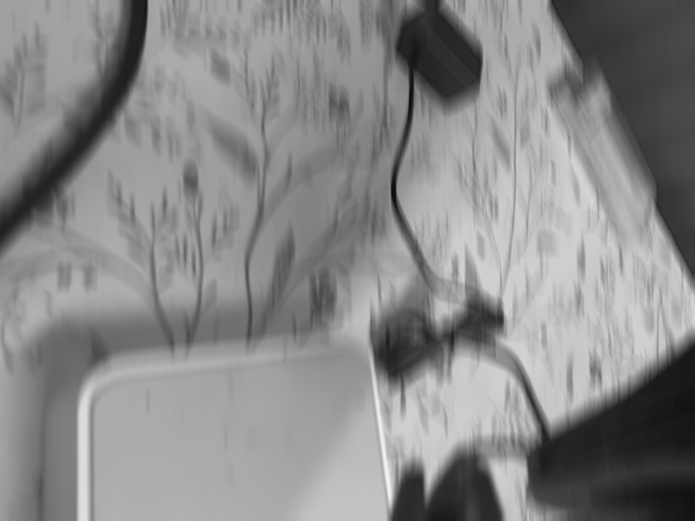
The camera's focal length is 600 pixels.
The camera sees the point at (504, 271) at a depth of 36 cm.
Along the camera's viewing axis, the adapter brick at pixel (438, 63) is 33 cm out.
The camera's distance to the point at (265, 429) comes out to 20 cm.
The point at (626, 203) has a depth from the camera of 48 cm.
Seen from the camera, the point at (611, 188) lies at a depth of 47 cm.
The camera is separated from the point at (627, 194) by 48 cm.
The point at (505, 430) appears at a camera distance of 32 cm.
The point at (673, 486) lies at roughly 16 cm from the camera.
